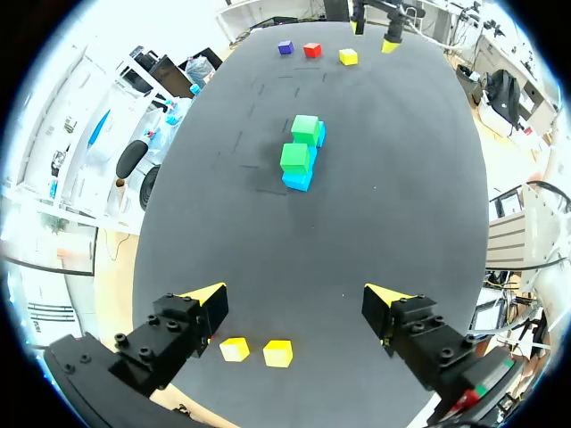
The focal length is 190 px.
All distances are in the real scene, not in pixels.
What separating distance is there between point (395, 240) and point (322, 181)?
13.0 centimetres

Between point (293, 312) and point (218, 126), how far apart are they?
37.0cm

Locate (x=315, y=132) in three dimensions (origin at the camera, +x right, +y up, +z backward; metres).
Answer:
(0.027, 0.109, -0.220)

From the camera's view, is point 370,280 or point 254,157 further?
point 254,157

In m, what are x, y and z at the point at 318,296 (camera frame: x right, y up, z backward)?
(0.031, -0.103, -0.230)

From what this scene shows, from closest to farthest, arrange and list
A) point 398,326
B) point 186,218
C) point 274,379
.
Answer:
point 398,326
point 274,379
point 186,218

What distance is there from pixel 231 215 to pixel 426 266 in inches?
11.64

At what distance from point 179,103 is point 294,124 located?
1.317 m

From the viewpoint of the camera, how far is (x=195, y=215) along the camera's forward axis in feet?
0.981

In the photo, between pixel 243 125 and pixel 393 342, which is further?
pixel 243 125

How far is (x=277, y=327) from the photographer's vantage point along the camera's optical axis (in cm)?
23.2

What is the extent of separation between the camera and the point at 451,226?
0.203 metres

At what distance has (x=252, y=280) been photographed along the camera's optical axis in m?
0.254

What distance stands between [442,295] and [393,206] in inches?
5.96

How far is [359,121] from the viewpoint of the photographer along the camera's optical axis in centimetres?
26.6

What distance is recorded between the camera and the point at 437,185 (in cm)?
21.9

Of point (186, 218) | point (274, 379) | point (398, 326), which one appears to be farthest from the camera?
point (186, 218)

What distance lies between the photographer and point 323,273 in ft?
0.771

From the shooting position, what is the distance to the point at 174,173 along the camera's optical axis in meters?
0.336

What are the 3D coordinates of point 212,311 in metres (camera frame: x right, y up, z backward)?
(-0.042, -0.048, -0.081)

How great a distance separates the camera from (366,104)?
10.63 inches

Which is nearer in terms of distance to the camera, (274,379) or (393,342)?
(393,342)

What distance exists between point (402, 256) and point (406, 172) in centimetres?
12.1
